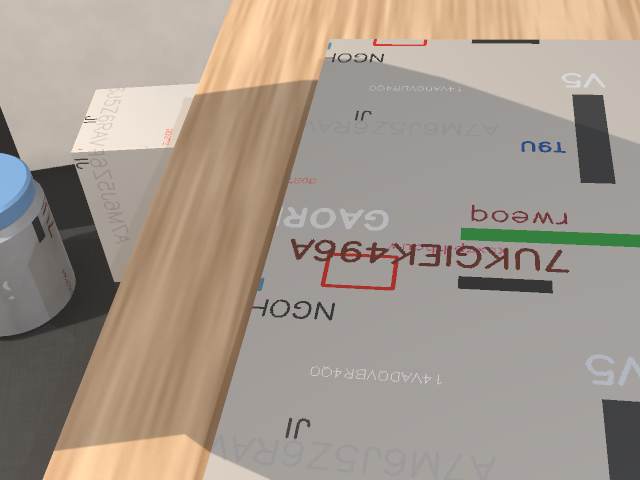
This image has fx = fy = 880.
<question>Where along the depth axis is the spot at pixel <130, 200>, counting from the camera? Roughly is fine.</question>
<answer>About 480 mm.</answer>
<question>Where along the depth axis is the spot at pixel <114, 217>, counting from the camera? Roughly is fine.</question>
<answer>Roughly 488 mm from the viewpoint.</answer>
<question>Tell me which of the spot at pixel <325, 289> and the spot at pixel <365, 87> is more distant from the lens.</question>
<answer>The spot at pixel <365, 87>.</answer>
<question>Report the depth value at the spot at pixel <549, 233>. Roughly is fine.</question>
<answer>I'd estimate 255 mm.</answer>
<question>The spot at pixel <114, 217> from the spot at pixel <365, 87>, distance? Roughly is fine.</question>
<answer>Just about 216 mm.</answer>
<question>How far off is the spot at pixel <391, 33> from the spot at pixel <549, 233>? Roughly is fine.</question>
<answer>roughly 147 mm</answer>
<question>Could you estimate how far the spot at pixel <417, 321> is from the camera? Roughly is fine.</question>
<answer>It's 234 mm away.</answer>
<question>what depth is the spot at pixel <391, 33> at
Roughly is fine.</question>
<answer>About 370 mm from the camera.</answer>
